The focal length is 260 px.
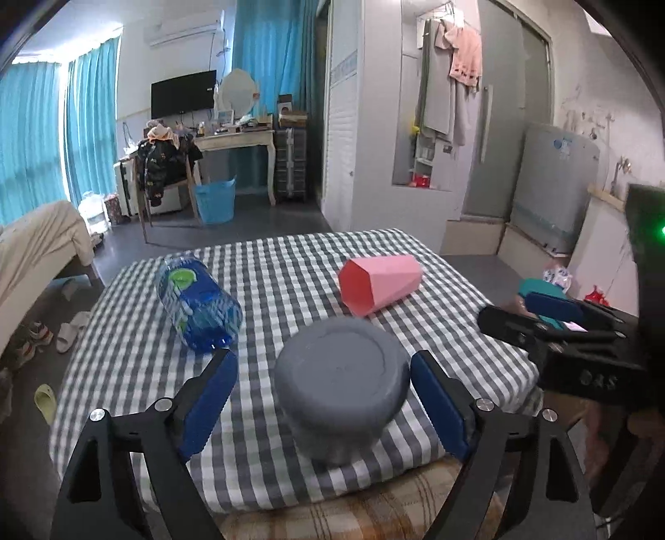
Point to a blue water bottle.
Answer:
(198, 307)

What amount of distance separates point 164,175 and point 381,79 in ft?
4.571

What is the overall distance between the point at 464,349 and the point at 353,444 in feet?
0.691

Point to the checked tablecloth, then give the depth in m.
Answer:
(291, 274), 0.365 m

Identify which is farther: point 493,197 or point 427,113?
point 493,197

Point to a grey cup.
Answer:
(343,386)

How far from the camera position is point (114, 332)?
240mm

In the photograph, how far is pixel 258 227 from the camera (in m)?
1.842

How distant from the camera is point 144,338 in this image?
0.797 ft

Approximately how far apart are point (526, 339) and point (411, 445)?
4.85 inches

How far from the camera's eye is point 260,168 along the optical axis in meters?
2.337

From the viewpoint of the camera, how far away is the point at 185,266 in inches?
9.84

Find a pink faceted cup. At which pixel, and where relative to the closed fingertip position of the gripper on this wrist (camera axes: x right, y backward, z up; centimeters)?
(378, 282), offset (6.0, -13.8, 3.7)

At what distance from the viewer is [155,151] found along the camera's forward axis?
1.192 metres

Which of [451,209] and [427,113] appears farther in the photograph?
[451,209]

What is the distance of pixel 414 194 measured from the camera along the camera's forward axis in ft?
4.043

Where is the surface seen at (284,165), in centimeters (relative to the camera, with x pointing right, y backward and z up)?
(-34.5, -209.6, 106.8)

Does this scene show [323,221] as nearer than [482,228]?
No

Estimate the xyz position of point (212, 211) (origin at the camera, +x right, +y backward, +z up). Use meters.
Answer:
(-0.866, -1.819, 0.575)

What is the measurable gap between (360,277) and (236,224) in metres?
1.819

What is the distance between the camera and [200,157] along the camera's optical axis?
1730mm
